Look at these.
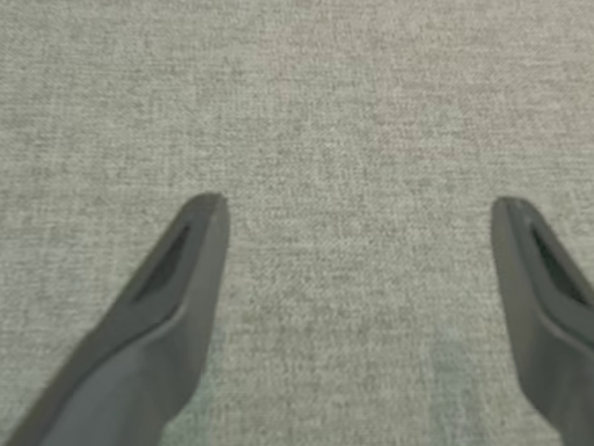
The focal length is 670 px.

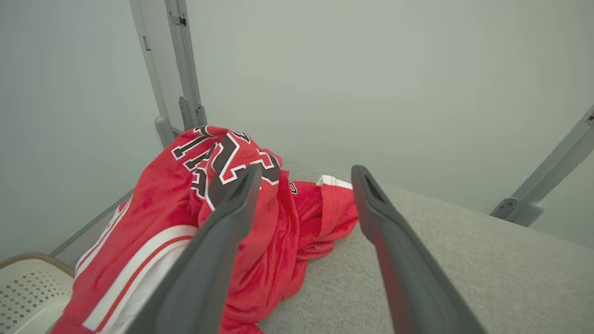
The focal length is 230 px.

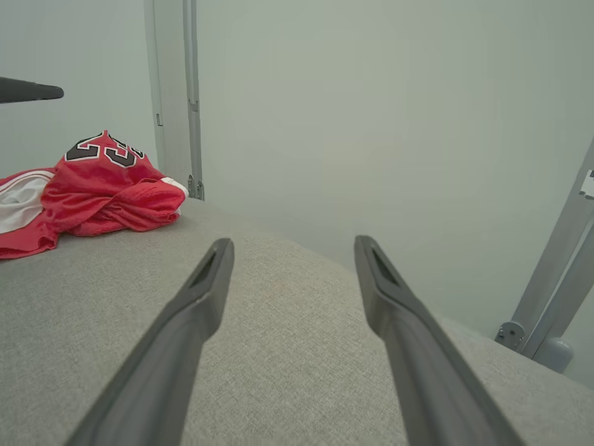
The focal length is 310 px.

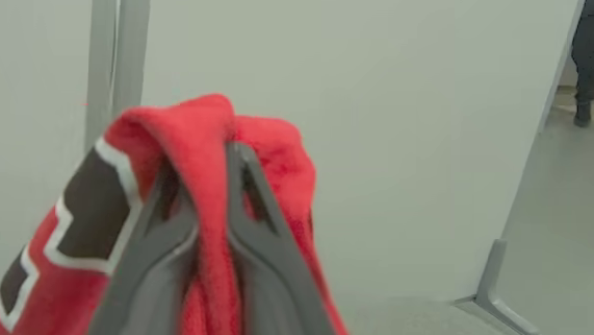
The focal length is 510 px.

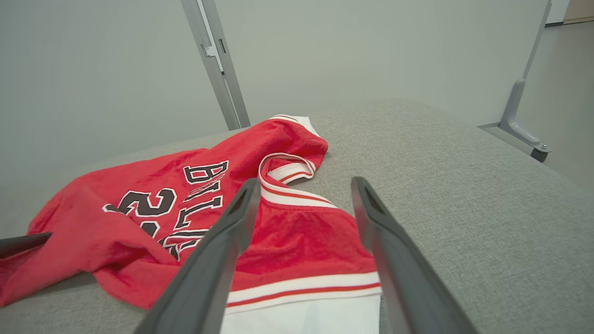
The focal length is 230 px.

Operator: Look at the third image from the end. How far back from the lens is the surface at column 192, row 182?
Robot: 109.3 centimeters
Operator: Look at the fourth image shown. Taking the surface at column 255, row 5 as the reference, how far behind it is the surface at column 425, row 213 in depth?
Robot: 44.6 centimeters
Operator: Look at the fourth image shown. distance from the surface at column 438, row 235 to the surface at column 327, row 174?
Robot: 40.3 centimeters
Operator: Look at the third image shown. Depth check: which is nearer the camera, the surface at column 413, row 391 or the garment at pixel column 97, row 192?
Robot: the surface at column 413, row 391
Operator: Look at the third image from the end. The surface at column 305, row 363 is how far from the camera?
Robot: 23.5 centimeters
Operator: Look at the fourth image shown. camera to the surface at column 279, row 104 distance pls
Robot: 78.7 centimeters
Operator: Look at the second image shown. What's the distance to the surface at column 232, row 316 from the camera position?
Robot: 17.5 centimeters
